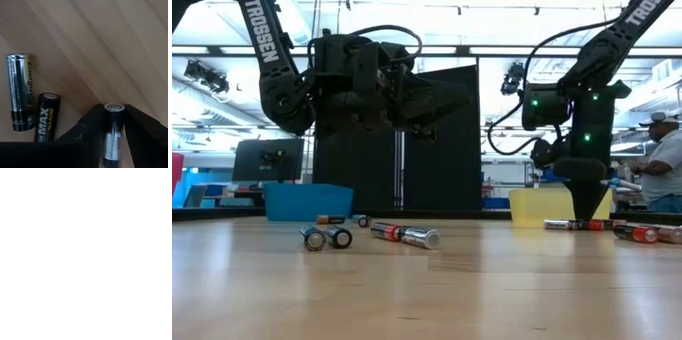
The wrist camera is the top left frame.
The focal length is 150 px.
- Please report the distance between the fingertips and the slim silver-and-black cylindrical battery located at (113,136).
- 1.8 centimeters
